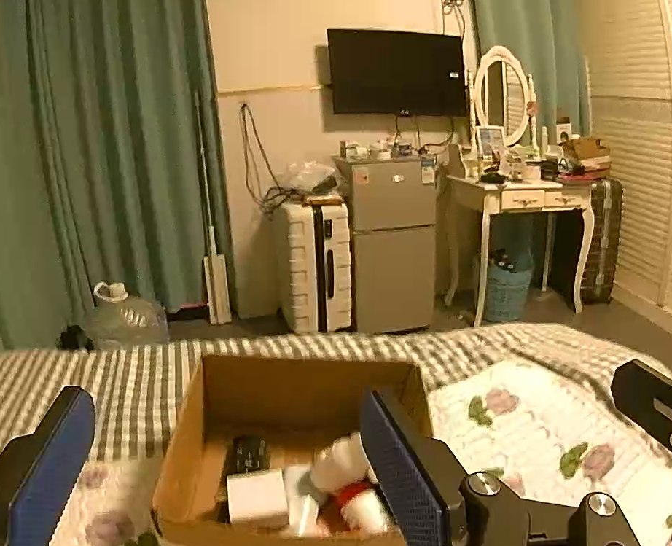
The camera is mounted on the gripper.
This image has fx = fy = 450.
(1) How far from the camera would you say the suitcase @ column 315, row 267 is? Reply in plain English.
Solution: It's roughly 6.2 feet from the lens.
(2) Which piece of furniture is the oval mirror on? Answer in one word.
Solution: Table
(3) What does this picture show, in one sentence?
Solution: A gripper is held over an open cardboard box of small items on a bed, in a bedroom with furniture along the far wall.
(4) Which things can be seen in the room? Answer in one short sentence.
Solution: There is a bed, a cardboard box, a fridge, a wall-mounted screen, suitcases, green curtains, a dressing table with a mirror and a blue basket.
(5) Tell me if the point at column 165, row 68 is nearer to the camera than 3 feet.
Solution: No
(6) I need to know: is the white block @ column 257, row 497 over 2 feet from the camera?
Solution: No
